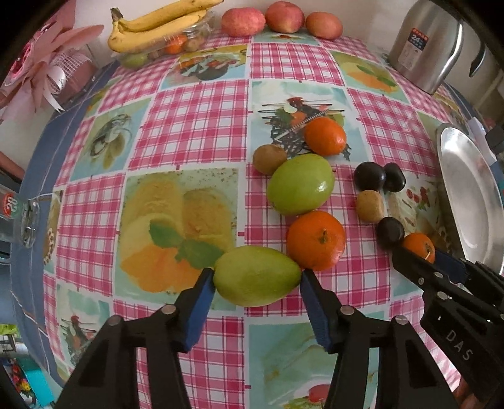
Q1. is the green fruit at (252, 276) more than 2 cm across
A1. yep

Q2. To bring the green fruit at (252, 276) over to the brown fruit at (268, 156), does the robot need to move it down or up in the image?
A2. up

